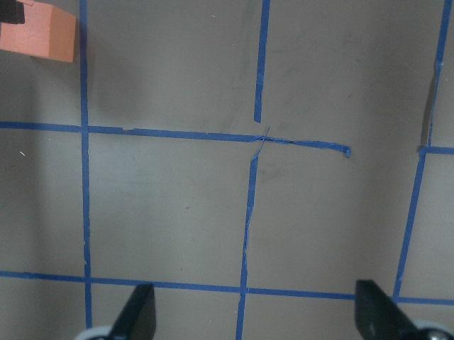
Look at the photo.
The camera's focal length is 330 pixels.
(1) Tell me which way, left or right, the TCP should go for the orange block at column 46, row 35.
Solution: Left.
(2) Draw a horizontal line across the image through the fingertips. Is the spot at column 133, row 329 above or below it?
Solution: Below.
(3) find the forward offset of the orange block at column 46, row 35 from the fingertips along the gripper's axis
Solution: Around 24.7 centimetres.
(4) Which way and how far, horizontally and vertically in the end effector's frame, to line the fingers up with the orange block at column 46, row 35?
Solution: Left by 23.0 centimetres and up by 19.4 centimetres.
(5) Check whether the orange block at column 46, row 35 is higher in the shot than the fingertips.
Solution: Yes.
